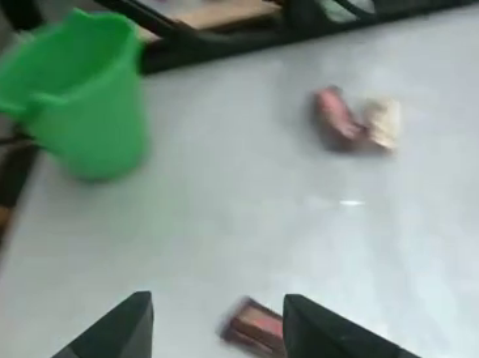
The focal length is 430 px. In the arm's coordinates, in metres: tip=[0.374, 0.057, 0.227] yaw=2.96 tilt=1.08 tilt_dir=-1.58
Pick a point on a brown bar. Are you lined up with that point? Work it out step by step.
Brown bar: pixel (254, 324)
Going straight down, the gripper lands: below the picture
Gap right in the picture ≈ -0.017 m
Gap up in the picture ≈ 0.102 m
Picture right, in the arm's axes = (cos(yaw), sin(yaw)) = (cos(2.96), sin(2.96)) = (-0.984, 0.181)
Picture up, in the arm's axes = (-sin(yaw), cos(yaw)) = (-0.181, -0.984)
Move = gap right · picture right + gap up · picture up = -0.017 · (-0.984, 0.181) + 0.102 · (-0.181, -0.984) = (-0.002, -0.103) m
Target = tip + move = (0.374, 0.057) + (-0.002, -0.103) = (0.372, -0.046) m
Length of the move = √((-0.002)² + (-0.103)²) = 0.103 m
Lined up (within 0.02 m)? 0.103 ≥ 0.02, so no
